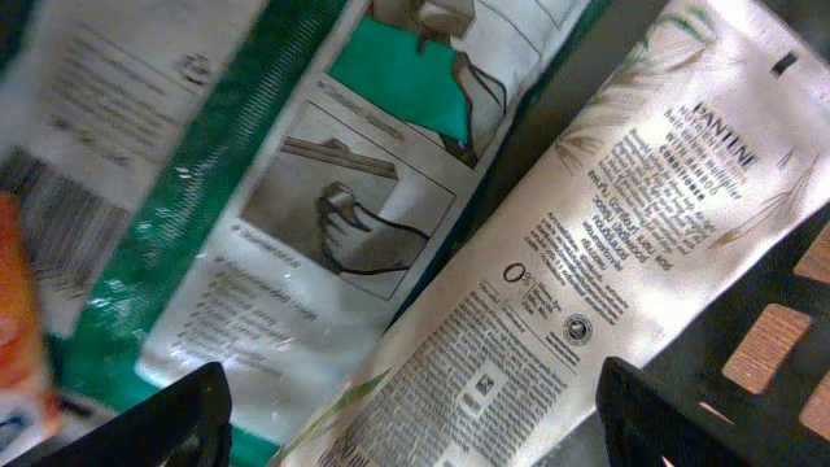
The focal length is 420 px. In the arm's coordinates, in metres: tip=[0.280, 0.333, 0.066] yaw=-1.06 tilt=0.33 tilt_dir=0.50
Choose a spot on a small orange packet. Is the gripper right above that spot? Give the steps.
Small orange packet: pixel (30, 407)
Spot straight below the gripper: (412, 357)
Gap right in the image ≈ -0.107 m
Gap up in the image ≈ -0.018 m
Image right, in the arm's axes = (cos(yaw), sin(yaw)) = (cos(-1.06), sin(-1.06)) = (0.489, -0.872)
Image up, in the arm's axes = (-sin(yaw), cos(yaw)) = (0.872, 0.489)
Move = gap right × image right + gap up × image up = -0.107 × (0.489, -0.872) + (-0.018) × (0.872, 0.489) = (-0.068, 0.085) m
New position = tip + move = (0.280, 0.333) + (-0.068, 0.085) = (0.212, 0.418) m
Length of the move = √((-0.068)² + 0.085²) = 0.109 m
Lined up (within 0.02 m)? 0.109 ≥ 0.02, so no
